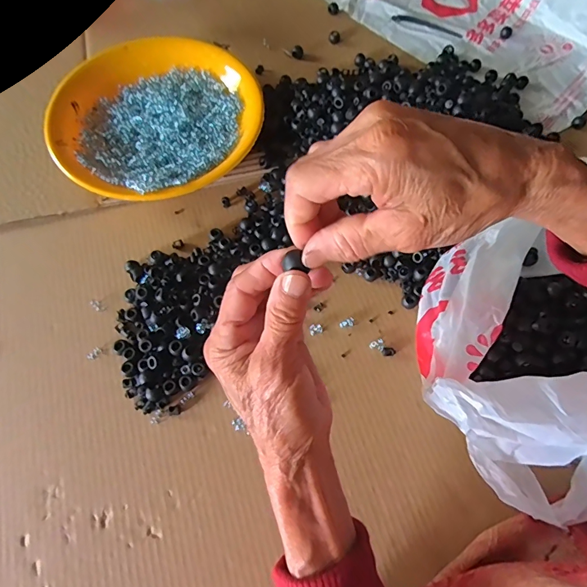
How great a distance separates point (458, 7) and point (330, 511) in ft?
2.302

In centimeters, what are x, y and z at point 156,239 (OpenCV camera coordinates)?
(-15.3, -6.0, 44.9)

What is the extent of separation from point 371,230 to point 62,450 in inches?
13.76

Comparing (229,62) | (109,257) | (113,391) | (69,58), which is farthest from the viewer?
(69,58)

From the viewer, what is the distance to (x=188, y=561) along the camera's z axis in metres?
0.329

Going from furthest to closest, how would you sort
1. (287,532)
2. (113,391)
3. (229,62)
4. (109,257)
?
(229,62)
(109,257)
(113,391)
(287,532)

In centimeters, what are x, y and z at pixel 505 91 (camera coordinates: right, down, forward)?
(27.7, -26.4, 52.5)

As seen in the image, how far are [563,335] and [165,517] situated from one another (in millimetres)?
370

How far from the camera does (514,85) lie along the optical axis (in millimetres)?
530

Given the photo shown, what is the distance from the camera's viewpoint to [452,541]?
34.0 centimetres

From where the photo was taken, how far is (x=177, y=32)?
1.915 ft

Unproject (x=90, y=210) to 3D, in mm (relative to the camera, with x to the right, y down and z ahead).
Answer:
(-232, -95, 458)

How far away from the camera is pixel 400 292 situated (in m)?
0.424

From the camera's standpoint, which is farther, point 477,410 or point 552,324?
point 552,324

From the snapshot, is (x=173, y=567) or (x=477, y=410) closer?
(x=477, y=410)

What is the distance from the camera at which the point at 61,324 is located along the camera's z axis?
407 millimetres

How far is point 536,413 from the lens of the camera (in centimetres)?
26.0

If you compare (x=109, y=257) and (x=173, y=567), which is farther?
(x=109, y=257)

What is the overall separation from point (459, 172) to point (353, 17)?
0.552m

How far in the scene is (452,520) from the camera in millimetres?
347

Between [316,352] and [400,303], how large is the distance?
10.3cm

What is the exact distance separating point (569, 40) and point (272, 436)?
2.255 feet

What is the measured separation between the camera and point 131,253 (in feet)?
1.452
